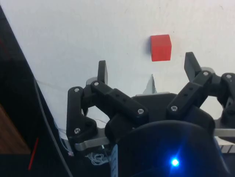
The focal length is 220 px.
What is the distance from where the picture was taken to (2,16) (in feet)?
4.501

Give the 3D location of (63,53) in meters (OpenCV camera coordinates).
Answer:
(-0.159, -0.112, 0.648)

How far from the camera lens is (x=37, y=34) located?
1.994ft

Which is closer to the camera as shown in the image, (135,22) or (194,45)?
(135,22)

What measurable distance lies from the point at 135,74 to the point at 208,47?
0.217 metres

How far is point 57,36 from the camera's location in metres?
0.610

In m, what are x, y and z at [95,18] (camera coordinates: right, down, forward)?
(-0.059, -0.185, 0.568)

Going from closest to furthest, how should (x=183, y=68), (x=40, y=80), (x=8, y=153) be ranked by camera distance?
(x=183, y=68) < (x=40, y=80) < (x=8, y=153)

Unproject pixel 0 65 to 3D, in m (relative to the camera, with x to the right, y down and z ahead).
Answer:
(-0.850, -0.195, 1.629)

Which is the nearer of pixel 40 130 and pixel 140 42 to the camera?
pixel 140 42

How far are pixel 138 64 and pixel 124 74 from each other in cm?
5.4

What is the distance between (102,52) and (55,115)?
354 millimetres

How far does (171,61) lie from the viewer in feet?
2.142

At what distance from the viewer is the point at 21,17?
573mm

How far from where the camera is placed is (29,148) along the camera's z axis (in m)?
1.257

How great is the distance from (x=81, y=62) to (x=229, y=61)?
0.431 meters

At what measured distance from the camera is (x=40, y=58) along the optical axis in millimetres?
666

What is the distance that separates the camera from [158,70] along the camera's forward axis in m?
0.678

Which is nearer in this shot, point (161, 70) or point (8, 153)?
point (161, 70)

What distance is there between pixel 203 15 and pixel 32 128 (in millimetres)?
1156

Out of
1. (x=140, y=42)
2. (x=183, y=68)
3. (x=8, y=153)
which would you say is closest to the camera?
(x=140, y=42)

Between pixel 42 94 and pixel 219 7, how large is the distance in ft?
2.028

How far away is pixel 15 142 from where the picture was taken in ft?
3.938
